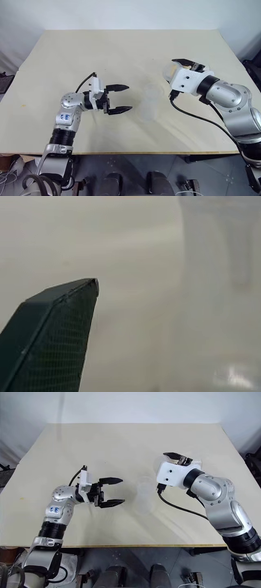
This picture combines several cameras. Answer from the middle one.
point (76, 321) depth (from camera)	0.087 m.
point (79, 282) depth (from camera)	0.098 m.
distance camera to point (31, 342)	0.068 m.
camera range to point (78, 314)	0.089 m.
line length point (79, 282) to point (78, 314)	0.011 m.
